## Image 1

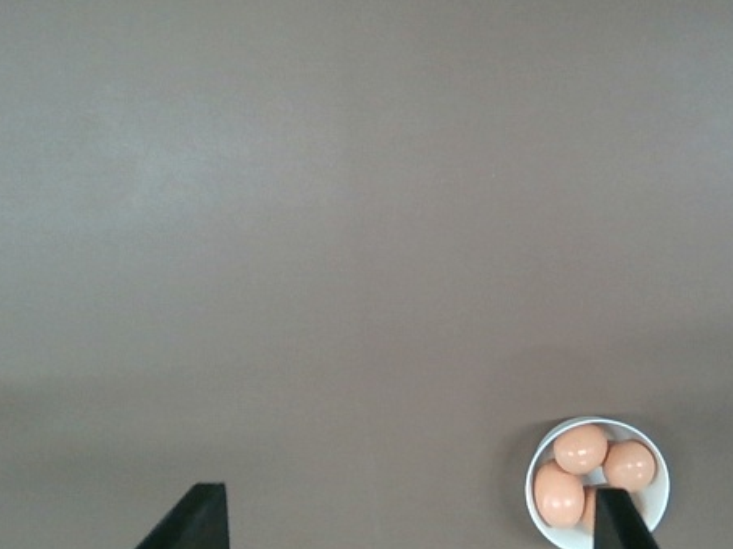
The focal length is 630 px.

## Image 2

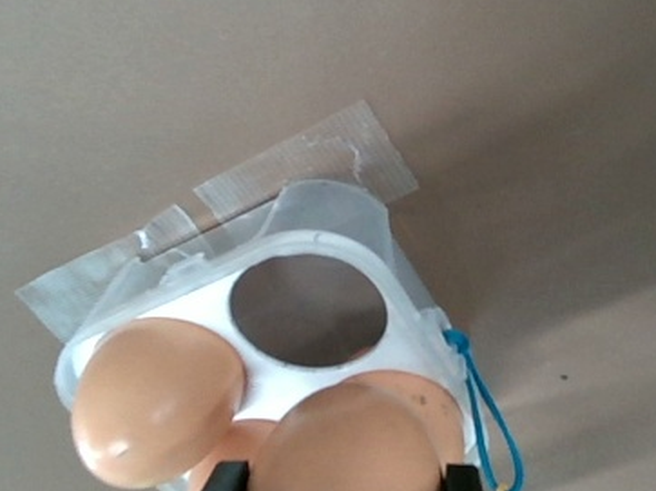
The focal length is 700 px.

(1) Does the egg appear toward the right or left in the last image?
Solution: Left.
